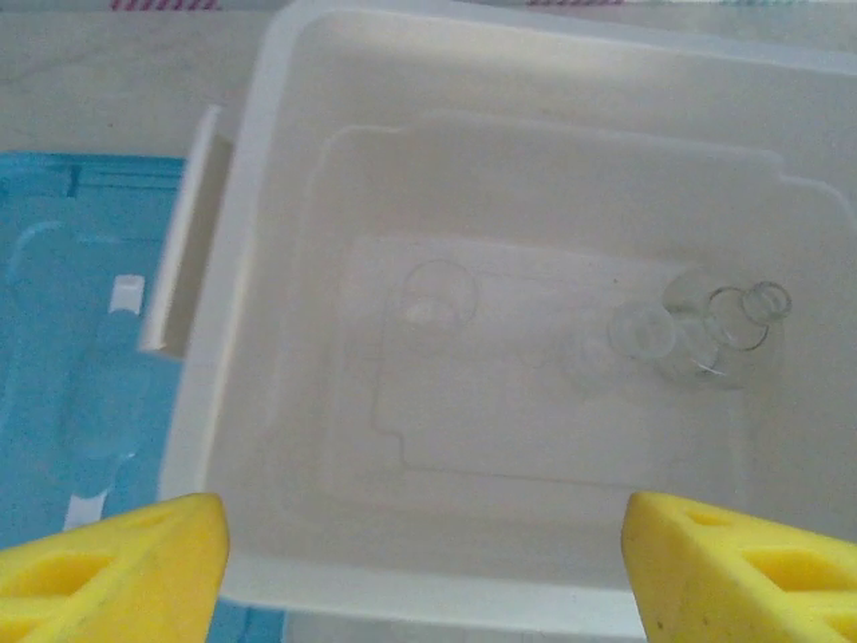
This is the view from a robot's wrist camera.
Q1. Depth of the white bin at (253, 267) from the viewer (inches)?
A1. 7.4

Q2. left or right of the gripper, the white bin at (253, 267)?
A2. left

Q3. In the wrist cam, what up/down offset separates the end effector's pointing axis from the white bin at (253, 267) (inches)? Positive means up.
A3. +0.3

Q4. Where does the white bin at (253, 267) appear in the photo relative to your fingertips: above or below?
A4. above

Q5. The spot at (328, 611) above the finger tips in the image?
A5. no

